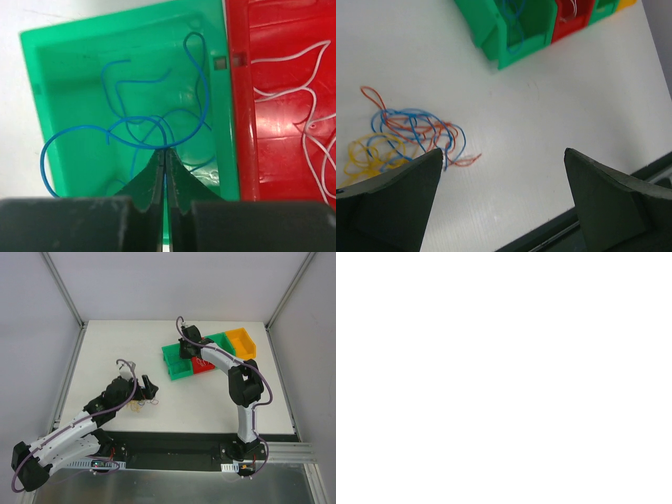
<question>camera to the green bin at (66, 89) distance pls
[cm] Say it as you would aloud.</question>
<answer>seventeen centimetres</answer>
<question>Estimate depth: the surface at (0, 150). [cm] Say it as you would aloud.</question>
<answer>twenty-seven centimetres</answer>
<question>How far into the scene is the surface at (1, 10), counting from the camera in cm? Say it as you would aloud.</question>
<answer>twenty-three centimetres</answer>
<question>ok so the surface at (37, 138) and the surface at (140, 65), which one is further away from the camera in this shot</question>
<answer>the surface at (37, 138)</answer>
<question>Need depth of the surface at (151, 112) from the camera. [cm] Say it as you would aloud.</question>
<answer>twenty-two centimetres</answer>
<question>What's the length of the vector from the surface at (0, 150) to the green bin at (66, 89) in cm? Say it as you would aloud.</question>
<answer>sixteen centimetres</answer>
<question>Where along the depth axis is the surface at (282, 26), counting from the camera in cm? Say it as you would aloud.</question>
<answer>eighteen centimetres</answer>
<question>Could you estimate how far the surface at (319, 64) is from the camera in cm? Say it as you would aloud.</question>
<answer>eighteen centimetres</answer>
